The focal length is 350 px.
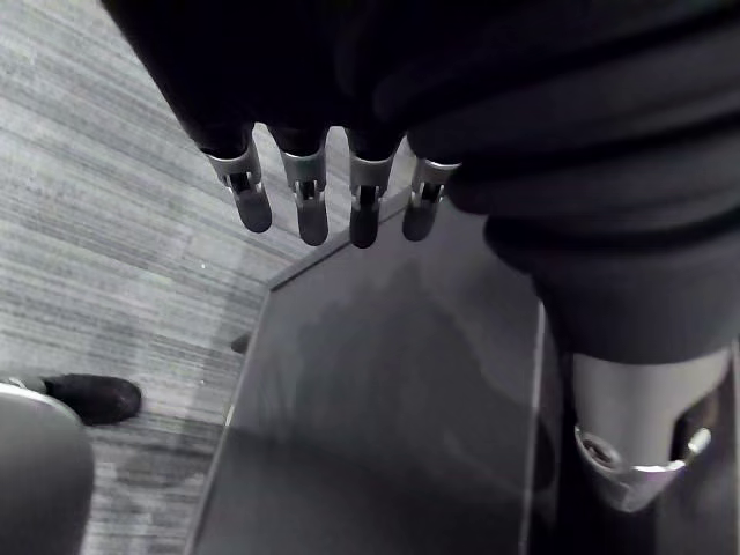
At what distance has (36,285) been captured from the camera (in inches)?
18.34

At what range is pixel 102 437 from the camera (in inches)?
19.22

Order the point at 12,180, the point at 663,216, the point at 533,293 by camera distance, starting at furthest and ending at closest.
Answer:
the point at 12,180, the point at 533,293, the point at 663,216

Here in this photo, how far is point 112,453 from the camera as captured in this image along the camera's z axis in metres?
0.492

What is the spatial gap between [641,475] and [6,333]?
0.652 meters

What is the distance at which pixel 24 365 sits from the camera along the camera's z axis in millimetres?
452

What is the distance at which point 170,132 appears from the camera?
575 mm

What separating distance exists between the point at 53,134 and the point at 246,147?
61.1cm

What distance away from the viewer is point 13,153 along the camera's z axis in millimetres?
465

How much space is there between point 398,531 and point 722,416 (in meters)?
0.109

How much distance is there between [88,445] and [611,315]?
194 mm

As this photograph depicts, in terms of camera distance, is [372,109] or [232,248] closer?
[372,109]

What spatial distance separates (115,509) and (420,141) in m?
0.661

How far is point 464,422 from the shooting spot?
123mm

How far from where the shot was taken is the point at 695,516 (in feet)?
0.241

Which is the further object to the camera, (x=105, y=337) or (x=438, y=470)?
(x=105, y=337)

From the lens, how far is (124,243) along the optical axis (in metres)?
0.525

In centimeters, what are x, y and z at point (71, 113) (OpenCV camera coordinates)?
(-45.0, -25.2, 50.5)

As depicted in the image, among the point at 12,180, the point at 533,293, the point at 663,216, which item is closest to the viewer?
the point at 663,216

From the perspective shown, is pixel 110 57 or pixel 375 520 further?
pixel 110 57

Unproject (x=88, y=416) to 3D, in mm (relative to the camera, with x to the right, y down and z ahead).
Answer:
(-381, 169, 455)

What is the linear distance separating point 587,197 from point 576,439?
72mm

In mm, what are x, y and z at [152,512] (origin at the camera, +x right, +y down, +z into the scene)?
(-334, 330, 510)
